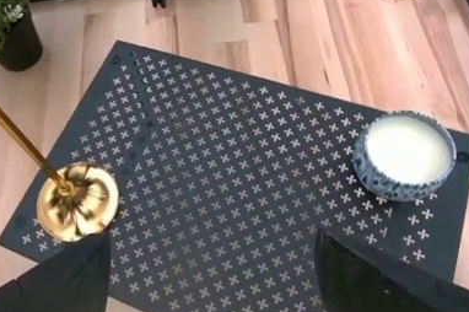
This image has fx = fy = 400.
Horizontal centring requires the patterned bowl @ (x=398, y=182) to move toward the left.
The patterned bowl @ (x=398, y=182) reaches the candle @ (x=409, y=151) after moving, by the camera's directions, 1 centimetre right, 2 centimetres up and 1 centimetre forward.
